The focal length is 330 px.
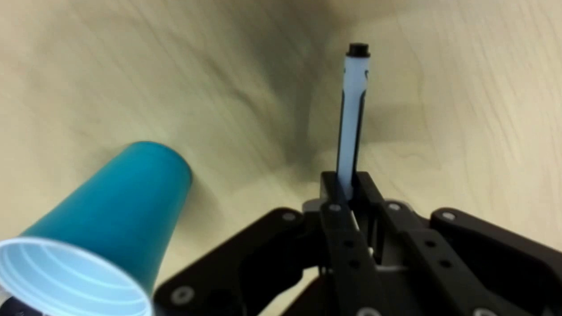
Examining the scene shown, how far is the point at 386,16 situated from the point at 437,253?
0.147 meters

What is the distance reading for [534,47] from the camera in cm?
18.9

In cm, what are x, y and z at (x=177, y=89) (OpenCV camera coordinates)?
(-7.5, -4.9, 23.8)

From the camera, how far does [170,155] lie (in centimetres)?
26.9

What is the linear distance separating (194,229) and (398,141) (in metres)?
0.213

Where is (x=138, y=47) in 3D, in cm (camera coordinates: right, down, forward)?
(-9.6, -7.5, 22.2)

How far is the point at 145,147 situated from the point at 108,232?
90 millimetres

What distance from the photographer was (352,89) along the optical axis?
144 mm

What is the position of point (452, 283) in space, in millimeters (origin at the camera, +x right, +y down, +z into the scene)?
(41, 30, 79)

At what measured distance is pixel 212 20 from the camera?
0.673 feet

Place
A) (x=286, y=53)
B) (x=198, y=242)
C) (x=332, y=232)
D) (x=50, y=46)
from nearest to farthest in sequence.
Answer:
(x=332, y=232), (x=286, y=53), (x=50, y=46), (x=198, y=242)

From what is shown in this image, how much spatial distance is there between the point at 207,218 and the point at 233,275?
0.236 m

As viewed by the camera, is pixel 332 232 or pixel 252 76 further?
pixel 252 76

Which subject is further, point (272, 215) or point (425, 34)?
point (425, 34)

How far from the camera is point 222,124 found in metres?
0.251

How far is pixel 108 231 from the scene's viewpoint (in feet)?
0.628

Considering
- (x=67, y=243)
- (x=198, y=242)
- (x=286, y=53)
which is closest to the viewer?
(x=67, y=243)

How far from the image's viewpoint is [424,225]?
0.400ft

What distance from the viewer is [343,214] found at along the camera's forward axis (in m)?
0.123

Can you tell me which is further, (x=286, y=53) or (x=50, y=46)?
(x=50, y=46)

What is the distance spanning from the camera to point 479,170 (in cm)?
24.4

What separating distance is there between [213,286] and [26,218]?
1.253ft

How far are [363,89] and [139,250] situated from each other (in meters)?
0.159
